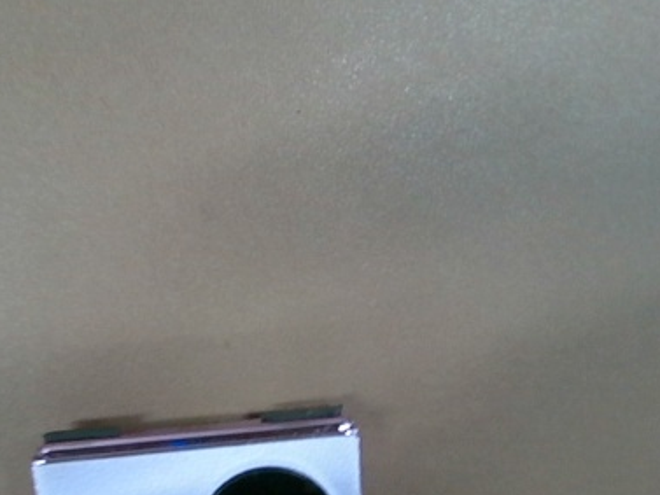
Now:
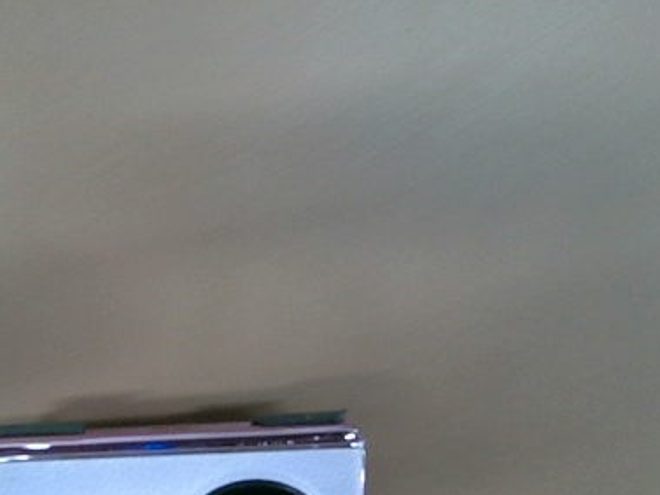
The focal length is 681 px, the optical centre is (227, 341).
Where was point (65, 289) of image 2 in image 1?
[442, 145]
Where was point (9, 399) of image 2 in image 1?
[397, 255]
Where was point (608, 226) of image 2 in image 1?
out of view
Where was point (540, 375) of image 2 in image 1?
out of view
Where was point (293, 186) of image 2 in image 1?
[643, 22]
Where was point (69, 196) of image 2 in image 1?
[441, 58]
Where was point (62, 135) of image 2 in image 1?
[433, 2]
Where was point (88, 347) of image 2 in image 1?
[464, 198]
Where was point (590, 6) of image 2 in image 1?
out of view
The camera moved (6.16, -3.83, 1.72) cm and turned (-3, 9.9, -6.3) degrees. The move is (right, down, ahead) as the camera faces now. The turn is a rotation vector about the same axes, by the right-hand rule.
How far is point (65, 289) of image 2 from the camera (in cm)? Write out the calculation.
Match in image 1: (442, 145)
Lens distortion: small
Corrected for the turn = (442, 145) rotated by (3, -9.9, 6.3) degrees = (342, 133)
Disparity in x = 342 - 65 = 277 px
Pixels from centre = 342 - 227 = 115 px
Depth = (focal length × move right - pixels from centre × move ahead) / disparity = (681 × 6.16 - 115 × 1.72) / 277 = (4194.96 - 197.8) / 277 = 3997.16 / 277 = 14.4 cm
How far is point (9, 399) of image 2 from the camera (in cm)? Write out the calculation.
Match in image 1: (397, 255)
Lens distortion: small
Corrected for the turn = (397, 255) rotated by (3, -9.9, 6.3) degrees = (287, 234)
Disparity in x = 287 - 9 = 278 px
Pixels from centre = 287 - 227 = 60 px
Depth = (focal length × move right - pixels from centre × move ahead) / disparity = (681 × 6.16 - 60 × 1.72) / 278 = (4194.96 - 103.2) / 278 = 4091.76 / 278 = 14.7 cm
